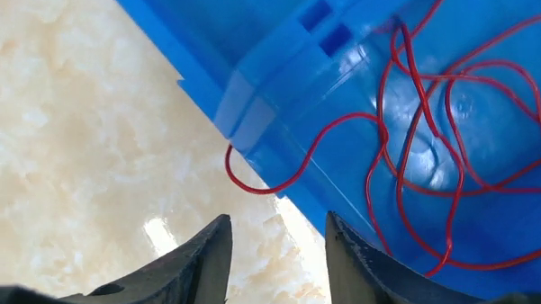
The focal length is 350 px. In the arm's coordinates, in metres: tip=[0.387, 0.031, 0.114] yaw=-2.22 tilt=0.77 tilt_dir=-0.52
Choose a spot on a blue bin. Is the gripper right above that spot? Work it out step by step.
Blue bin: pixel (271, 41)
Spot straight below the gripper: (289, 202)
Gap right in the image ≈ -0.001 m
Gap up in the image ≈ 0.067 m
Image right, in the arm's axes = (cos(yaw), sin(yaw)) = (cos(-2.22), sin(-2.22)) = (-0.605, -0.797)
Image up, in the arm's axes = (-sin(yaw), cos(yaw)) = (0.797, -0.605)
Move = gap right × image right + gap up × image up = -0.001 × (-0.605, -0.797) + 0.067 × (0.797, -0.605) = (0.054, -0.040) m
Target = tip + move = (0.387, 0.031) + (0.054, -0.040) = (0.441, -0.009) m
Distance to move = √(0.054² + (-0.040)²) = 0.067 m
Lined up (within 0.02 m)? 0.067 ≥ 0.02, so no
